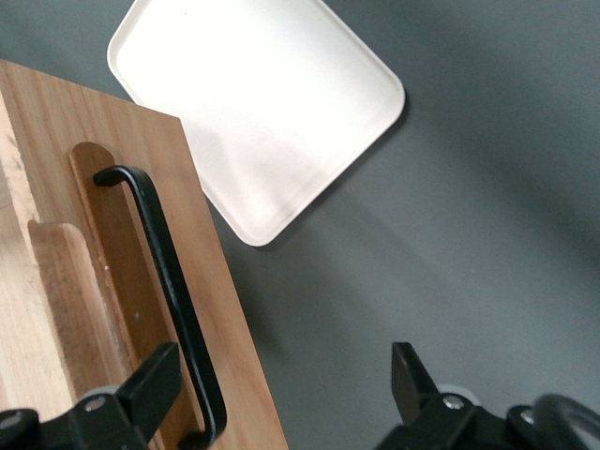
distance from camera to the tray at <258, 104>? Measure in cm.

45.5 cm

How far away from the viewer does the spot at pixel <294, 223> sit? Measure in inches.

17.9 in

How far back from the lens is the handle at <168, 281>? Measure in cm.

19.2 cm

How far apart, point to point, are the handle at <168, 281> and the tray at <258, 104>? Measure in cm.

32.0 cm

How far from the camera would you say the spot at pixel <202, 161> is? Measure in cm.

49.2 cm

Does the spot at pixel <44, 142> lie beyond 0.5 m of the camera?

no

